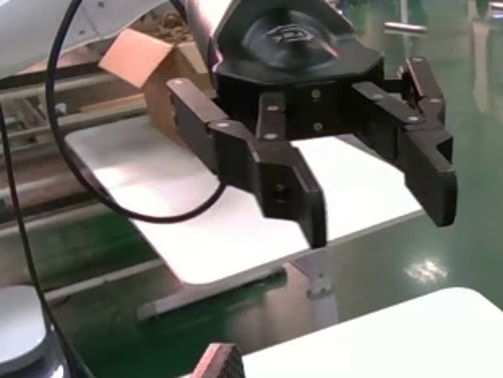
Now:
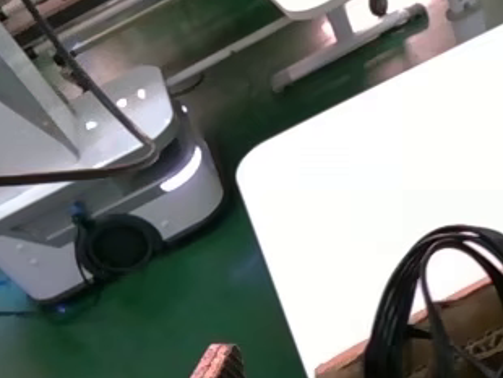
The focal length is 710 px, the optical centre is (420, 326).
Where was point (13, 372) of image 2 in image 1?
out of view
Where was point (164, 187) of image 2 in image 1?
out of view
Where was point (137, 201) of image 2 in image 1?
out of view
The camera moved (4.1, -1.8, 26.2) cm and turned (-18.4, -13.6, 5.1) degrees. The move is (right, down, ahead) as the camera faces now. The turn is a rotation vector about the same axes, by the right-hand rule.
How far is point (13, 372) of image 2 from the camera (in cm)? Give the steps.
Match in image 1: out of view, so can't triangulate
Depth: about 181.1 cm
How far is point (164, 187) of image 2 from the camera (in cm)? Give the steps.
Match in image 1: out of view, so can't triangulate
Depth: about 174.9 cm
